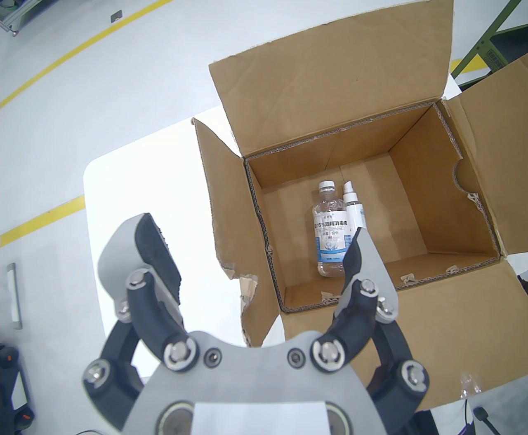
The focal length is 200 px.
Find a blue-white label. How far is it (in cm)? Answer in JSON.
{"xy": [332, 227], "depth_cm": 35.7}
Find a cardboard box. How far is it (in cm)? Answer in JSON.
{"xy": [341, 100], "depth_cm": 26.1}
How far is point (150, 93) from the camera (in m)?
1.301
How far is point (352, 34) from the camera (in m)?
0.214
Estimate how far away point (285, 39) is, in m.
0.215
